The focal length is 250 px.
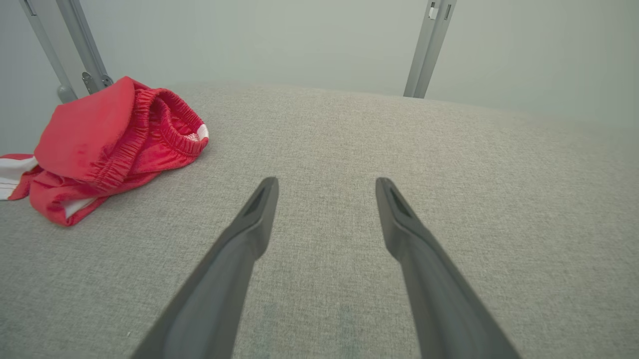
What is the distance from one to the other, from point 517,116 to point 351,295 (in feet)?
1.426

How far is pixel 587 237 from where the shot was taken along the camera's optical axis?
19.9 cm

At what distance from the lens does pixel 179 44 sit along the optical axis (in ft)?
2.328

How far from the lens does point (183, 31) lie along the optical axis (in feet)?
2.253

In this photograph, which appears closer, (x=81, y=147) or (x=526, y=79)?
(x=81, y=147)

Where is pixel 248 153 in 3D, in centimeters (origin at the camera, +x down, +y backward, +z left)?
(-2.0, -26.1, 7.5)

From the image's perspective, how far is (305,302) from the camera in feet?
0.517

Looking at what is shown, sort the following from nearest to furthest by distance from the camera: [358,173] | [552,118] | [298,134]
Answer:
[358,173], [298,134], [552,118]

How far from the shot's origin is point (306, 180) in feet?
0.768

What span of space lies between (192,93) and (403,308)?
41.7 centimetres

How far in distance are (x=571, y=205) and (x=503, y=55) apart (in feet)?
2.044

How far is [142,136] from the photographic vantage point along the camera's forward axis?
0.226 meters

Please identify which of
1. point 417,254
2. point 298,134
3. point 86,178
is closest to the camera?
point 417,254

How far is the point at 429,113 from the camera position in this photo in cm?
37.1

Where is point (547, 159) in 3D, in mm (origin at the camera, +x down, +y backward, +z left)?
(-14, -285, -278)

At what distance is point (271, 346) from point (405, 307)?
8.7 centimetres

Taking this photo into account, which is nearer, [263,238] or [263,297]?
[263,238]

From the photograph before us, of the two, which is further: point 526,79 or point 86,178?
point 526,79

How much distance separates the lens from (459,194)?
0.230m

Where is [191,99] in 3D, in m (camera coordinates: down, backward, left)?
(-0.110, -0.369, 0.193)

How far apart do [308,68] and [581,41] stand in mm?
754

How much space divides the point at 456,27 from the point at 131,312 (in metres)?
0.835

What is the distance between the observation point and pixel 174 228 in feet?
0.623
